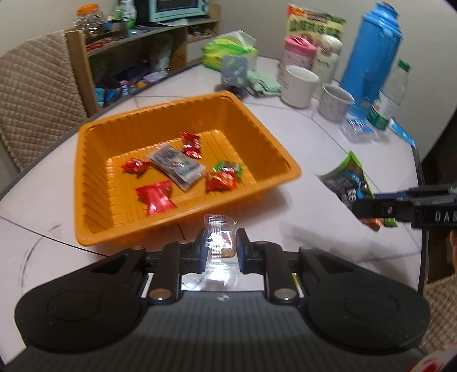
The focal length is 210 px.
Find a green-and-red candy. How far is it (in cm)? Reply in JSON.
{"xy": [225, 174], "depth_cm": 30.2}
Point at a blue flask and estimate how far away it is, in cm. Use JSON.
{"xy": [371, 54], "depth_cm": 36.2}
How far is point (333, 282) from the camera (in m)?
0.061
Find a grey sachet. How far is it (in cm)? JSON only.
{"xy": [177, 164], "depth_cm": 29.9}
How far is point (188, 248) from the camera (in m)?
0.103
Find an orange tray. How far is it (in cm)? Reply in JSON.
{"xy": [94, 177], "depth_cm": 25.7}
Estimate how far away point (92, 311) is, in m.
0.045
